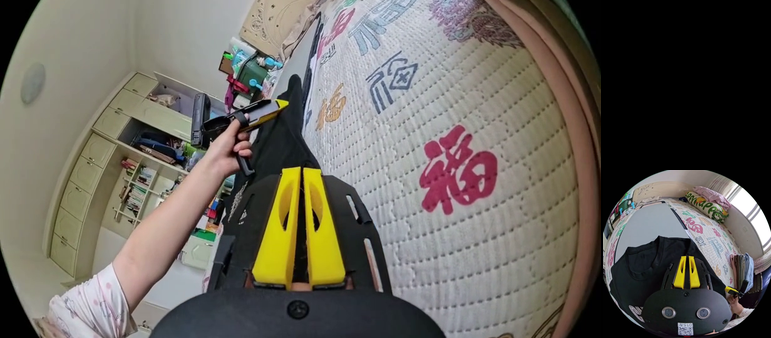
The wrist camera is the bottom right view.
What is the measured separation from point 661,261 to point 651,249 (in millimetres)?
99

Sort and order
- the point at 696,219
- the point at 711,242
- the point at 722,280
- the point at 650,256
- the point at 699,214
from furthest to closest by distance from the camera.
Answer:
the point at 699,214
the point at 696,219
the point at 711,242
the point at 722,280
the point at 650,256

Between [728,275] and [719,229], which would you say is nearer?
[728,275]

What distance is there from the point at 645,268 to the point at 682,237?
30.7cm

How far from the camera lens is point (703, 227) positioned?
55.2 centimetres

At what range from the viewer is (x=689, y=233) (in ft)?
1.31

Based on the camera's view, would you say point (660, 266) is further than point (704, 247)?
No

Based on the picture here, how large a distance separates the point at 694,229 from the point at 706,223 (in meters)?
0.39

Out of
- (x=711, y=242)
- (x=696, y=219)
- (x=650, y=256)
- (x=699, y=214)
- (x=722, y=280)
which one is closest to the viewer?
(x=650, y=256)

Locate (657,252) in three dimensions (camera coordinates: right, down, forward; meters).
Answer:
(-0.161, -0.017, 0.241)

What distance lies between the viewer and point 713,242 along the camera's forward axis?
1.620ft

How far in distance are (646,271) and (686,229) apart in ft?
1.42

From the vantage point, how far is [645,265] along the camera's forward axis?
0.20 m

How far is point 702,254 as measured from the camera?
0.32 meters

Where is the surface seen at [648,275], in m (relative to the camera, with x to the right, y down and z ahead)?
(-0.194, 0.095, 0.187)

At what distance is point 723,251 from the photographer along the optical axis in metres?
0.50

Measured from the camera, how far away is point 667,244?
0.897ft

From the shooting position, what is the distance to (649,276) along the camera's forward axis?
7.39 inches

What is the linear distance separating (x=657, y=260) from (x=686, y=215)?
688mm

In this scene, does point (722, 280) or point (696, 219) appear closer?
point (722, 280)

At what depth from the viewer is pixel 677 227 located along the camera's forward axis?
37.4 centimetres

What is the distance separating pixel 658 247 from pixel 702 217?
1.00 metres

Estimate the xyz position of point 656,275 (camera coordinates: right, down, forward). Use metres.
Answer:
(-0.151, 0.094, 0.203)
